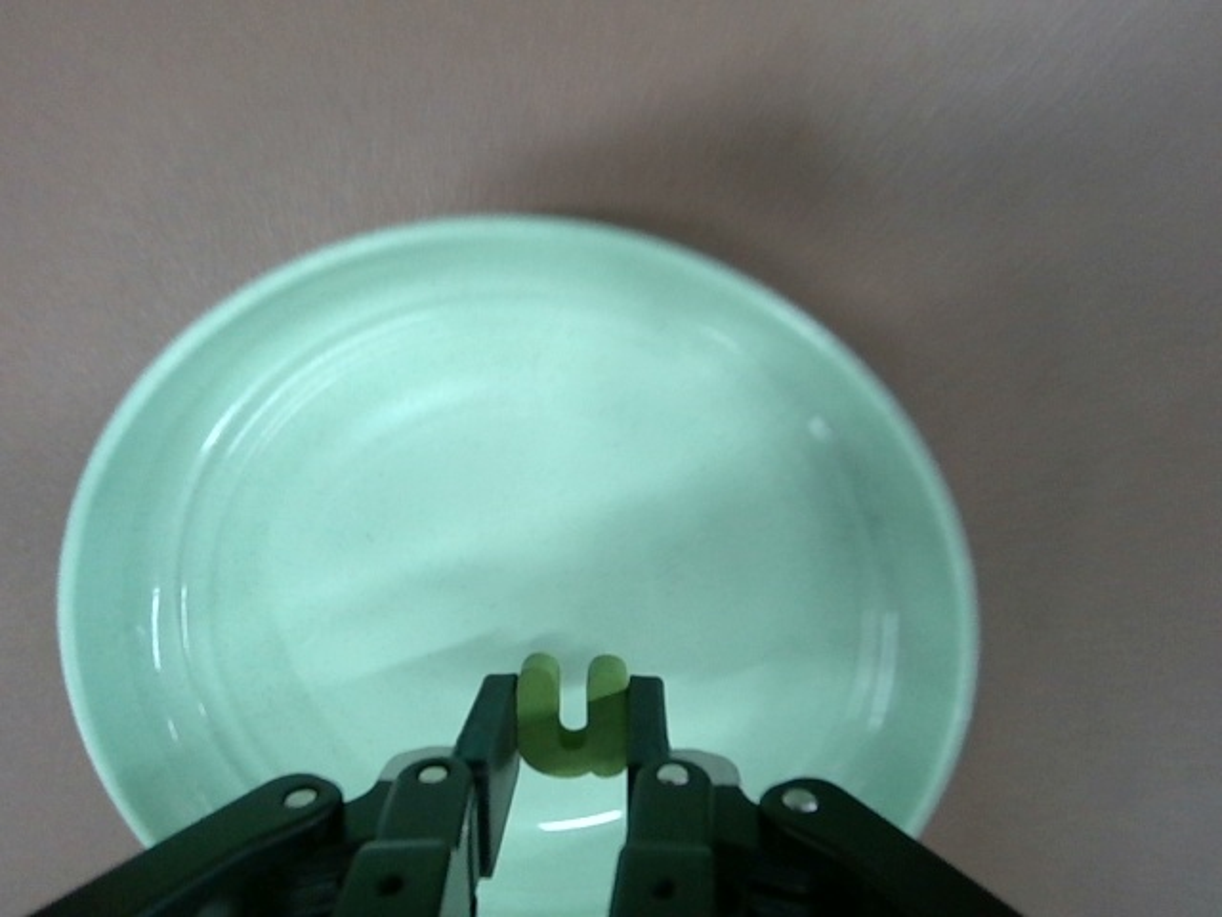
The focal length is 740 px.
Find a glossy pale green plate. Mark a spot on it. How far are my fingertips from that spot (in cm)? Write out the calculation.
Where the fingertips would meet: pixel (570, 746), depth ≈ 16.4 cm
Glossy pale green plate: pixel (461, 447), depth ≈ 17.0 cm
Ahead = object depth - fingertip depth = 17.0 - 16.4 = 0.6 cm
Right of the fingertips ≈ -2.6 cm
Down from the fingertips ≈ -6.7 cm
Total distance = sqrt(ahead^2 + right^2 + down^2) = sqrt(0.6^2 + (-2.6)^2 + (-6.7)^2) = 7.2 cm
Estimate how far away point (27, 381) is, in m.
0.170
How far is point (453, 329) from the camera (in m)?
0.161
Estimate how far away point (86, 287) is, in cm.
16.4
